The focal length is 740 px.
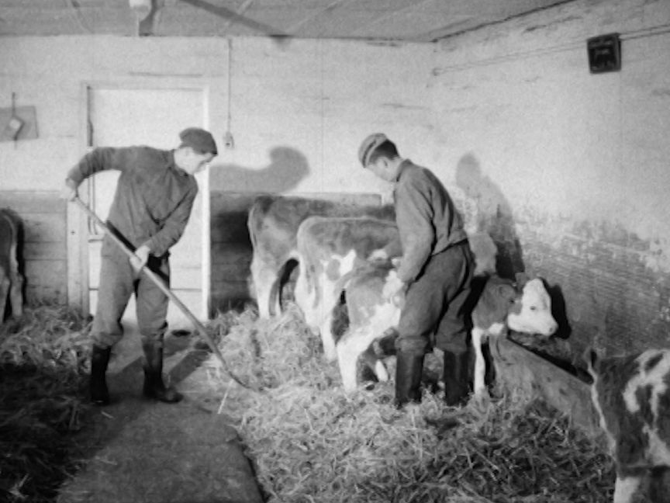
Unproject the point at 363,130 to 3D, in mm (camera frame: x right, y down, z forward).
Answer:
(341, -1459, 8932)

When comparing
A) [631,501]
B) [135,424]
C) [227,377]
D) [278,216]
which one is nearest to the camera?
[631,501]

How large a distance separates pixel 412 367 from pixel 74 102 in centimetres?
523

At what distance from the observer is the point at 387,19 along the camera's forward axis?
716 cm

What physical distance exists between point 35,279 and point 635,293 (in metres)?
6.39

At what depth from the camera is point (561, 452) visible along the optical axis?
188 inches

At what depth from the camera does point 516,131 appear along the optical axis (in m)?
7.28

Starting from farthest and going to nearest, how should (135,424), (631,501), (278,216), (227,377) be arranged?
(278,216) → (227,377) → (135,424) → (631,501)

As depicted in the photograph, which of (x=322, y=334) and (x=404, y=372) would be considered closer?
(x=404, y=372)

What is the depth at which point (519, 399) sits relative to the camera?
5501 mm

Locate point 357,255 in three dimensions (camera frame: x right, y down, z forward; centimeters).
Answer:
(23, 4, 738)

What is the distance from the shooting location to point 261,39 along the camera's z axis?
28.2 ft

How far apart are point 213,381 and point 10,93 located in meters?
4.22

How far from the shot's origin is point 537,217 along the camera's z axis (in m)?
6.98

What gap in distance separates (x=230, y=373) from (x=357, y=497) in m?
2.04

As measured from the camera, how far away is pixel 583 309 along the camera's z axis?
6.26 meters

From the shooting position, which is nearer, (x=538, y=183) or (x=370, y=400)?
(x=370, y=400)

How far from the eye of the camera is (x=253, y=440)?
17.4 ft

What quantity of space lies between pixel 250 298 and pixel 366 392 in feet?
10.9

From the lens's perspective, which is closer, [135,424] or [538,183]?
[135,424]

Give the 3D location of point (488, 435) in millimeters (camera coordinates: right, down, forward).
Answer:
(1049, 1250, 5050)

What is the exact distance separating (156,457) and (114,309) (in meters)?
1.36

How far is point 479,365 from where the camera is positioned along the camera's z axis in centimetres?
598
